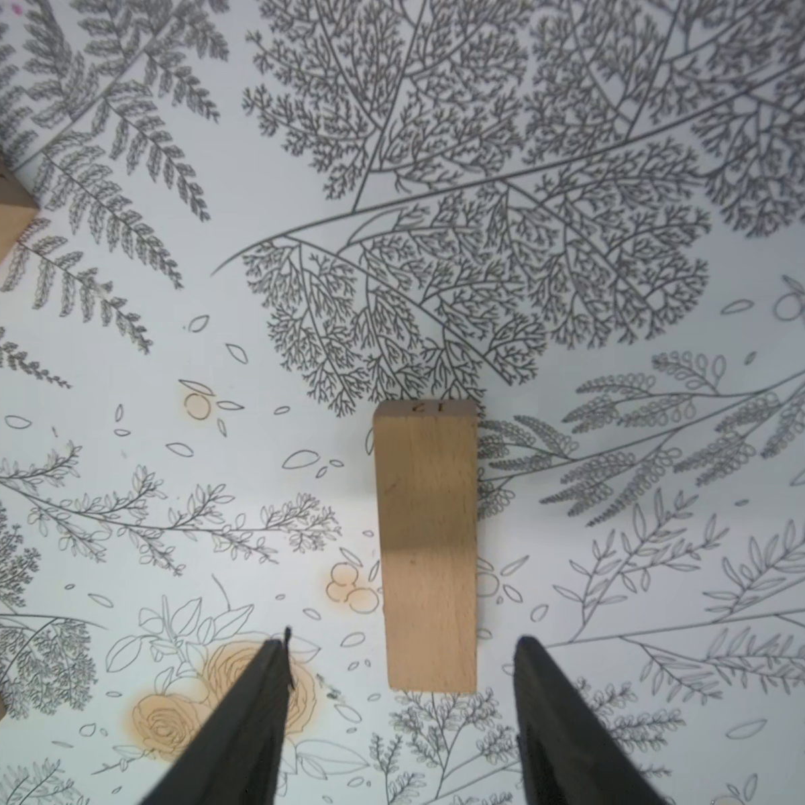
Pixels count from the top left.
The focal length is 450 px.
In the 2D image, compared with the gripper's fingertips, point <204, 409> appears higher.
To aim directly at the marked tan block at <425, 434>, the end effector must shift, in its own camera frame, up.
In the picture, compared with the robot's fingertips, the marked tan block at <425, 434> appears higher.
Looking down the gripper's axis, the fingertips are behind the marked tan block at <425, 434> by 3.1 centimeters.
